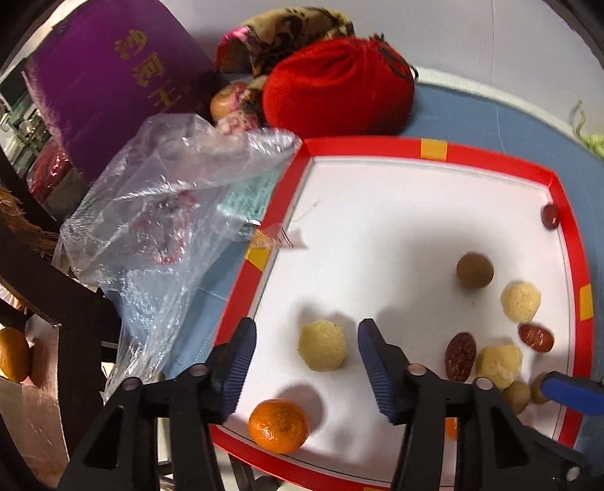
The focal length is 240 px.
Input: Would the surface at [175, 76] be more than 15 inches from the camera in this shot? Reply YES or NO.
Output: NO
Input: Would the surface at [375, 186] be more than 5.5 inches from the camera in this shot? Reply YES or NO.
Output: YES
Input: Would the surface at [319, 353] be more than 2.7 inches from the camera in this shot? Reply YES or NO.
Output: YES
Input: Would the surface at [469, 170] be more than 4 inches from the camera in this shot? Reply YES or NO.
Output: YES
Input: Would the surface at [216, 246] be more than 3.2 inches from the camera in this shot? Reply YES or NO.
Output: YES
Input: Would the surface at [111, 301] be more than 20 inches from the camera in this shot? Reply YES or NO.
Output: NO
